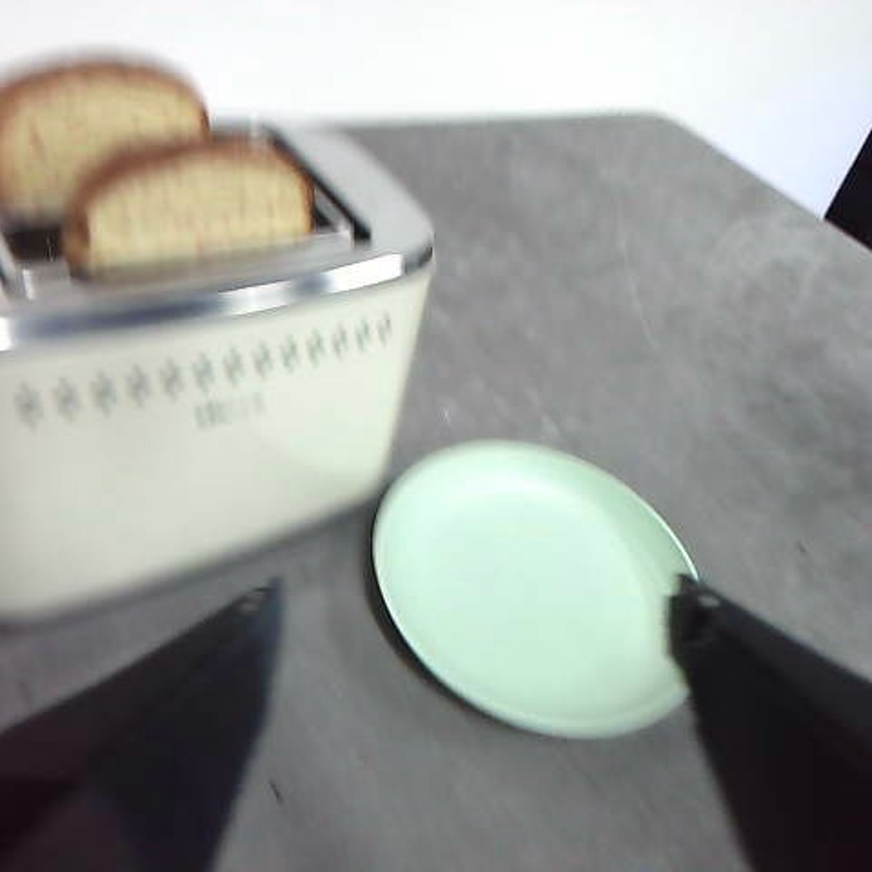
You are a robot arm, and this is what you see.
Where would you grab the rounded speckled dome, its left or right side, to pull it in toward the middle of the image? right
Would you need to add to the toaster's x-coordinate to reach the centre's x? yes
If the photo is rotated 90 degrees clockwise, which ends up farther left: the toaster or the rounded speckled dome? the toaster
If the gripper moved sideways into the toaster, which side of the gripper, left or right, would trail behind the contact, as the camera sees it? right
